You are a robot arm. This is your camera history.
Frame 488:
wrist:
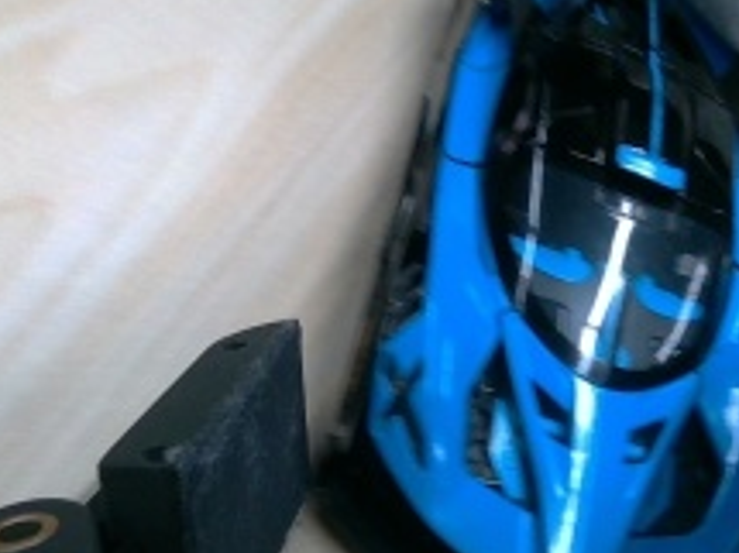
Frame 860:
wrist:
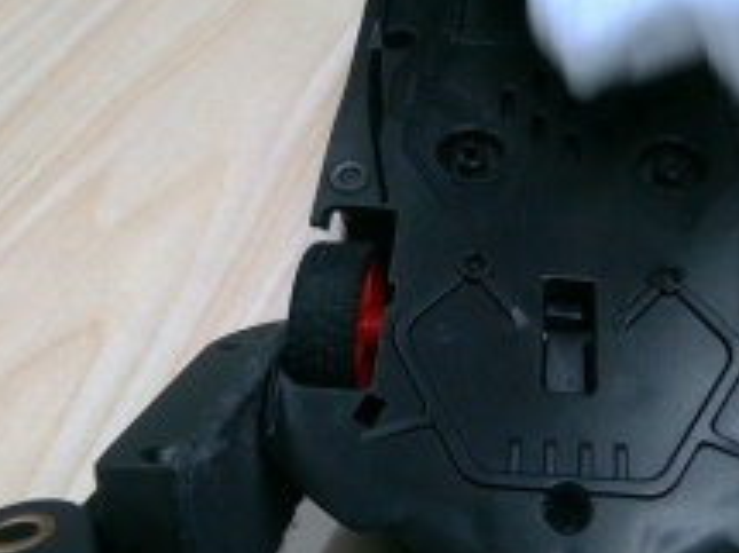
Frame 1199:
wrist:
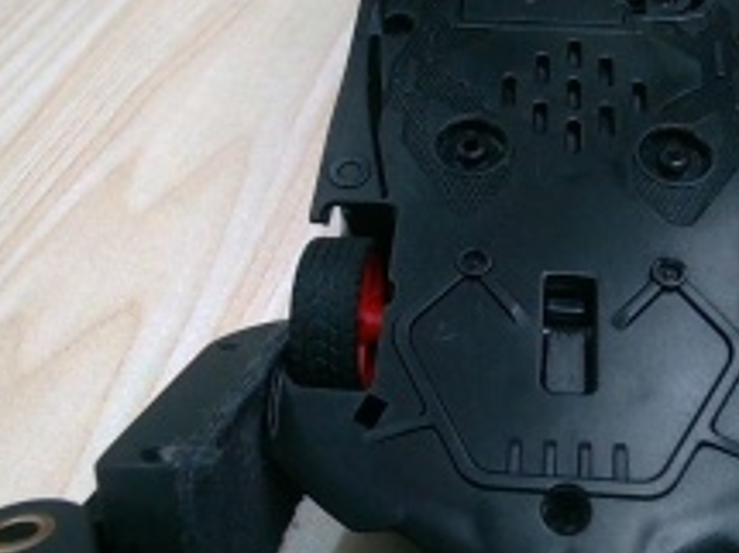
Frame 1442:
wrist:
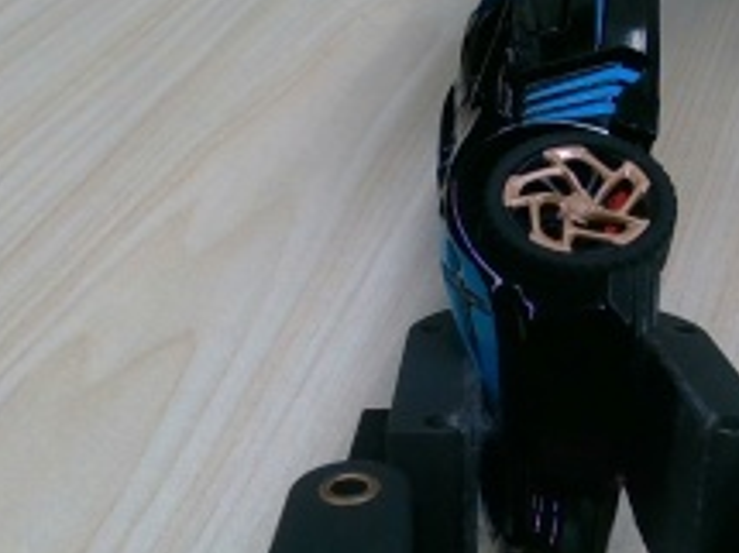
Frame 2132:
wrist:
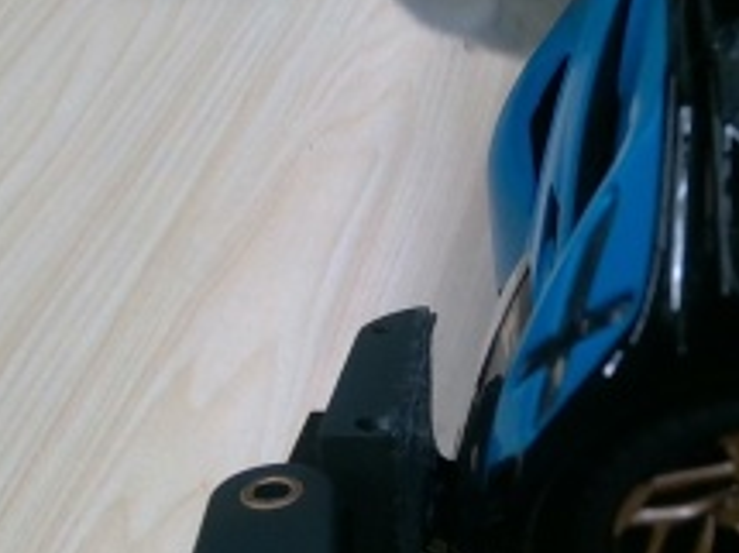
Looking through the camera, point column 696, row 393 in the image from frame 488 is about 10.2 cm away.
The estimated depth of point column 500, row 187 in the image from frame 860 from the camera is 8.7 cm.
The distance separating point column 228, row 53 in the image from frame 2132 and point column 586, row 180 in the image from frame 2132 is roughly 24.3 cm.
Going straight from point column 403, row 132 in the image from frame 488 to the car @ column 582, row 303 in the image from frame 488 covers 6.2 cm.
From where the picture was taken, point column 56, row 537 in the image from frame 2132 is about 20.2 cm away.
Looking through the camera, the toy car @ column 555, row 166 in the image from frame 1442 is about 8.2 cm away.
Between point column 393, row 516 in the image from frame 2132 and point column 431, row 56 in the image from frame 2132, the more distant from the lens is point column 431, row 56 in the image from frame 2132.
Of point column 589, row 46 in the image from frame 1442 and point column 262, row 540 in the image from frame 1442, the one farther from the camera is point column 262, row 540 in the image from frame 1442.
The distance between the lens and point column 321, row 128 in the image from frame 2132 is 25.8 cm.
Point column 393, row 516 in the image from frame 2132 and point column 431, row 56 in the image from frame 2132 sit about 21.4 cm from each other.
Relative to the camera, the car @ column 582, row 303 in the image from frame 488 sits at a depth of 10.4 cm.
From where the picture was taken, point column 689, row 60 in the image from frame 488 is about 11.7 cm away.
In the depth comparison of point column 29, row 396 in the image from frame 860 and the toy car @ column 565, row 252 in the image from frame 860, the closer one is the toy car @ column 565, row 252 in the image from frame 860.
